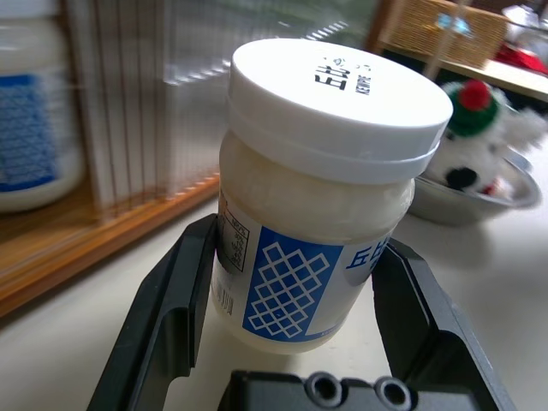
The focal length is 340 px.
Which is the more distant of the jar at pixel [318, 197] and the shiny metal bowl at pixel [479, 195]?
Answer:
the shiny metal bowl
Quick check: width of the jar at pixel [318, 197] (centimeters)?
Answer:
4.6 cm
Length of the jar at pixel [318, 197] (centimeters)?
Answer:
9.7 cm
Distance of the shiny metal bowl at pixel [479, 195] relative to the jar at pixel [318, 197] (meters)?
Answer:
0.203 m
